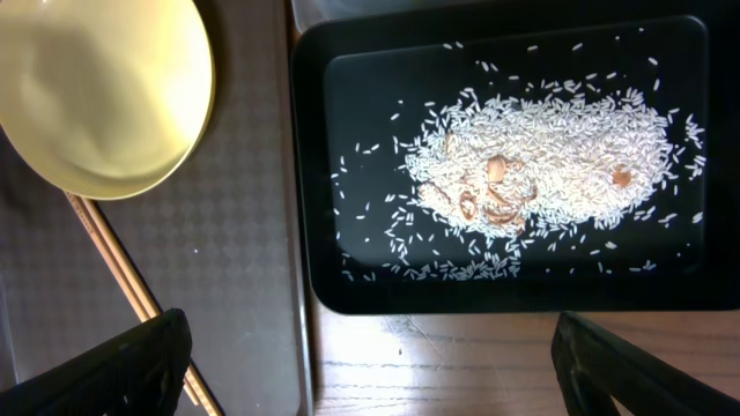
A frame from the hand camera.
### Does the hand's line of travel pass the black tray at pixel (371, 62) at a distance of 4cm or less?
no

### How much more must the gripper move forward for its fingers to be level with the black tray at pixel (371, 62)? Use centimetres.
approx. 21.1cm

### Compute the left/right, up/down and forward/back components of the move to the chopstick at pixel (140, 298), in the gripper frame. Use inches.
left 7.5in / down 5.1in / forward 7.1in

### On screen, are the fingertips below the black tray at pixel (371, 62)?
yes

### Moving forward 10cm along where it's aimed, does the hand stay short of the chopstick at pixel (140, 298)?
yes

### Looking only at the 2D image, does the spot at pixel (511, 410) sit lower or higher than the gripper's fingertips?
lower

